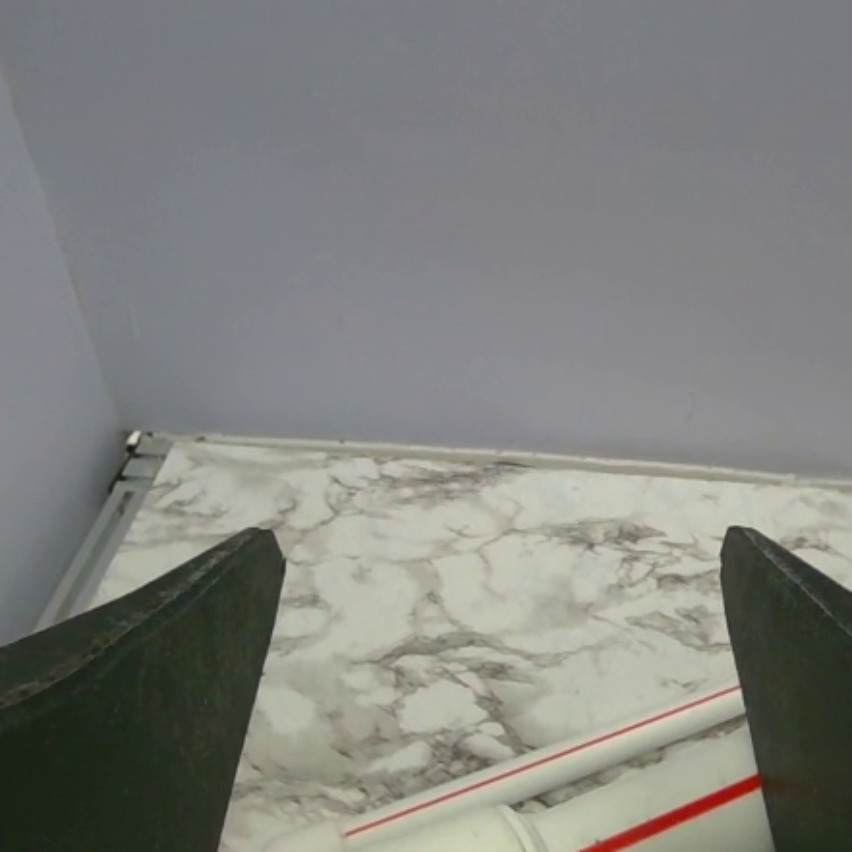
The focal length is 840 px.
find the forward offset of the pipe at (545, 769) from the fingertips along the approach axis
93 millimetres from the fingertips.
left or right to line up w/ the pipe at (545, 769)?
Confirmed: right.
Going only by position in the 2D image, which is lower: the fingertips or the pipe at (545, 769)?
The pipe at (545, 769) is lower in the 2D image.
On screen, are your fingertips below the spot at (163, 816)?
No.
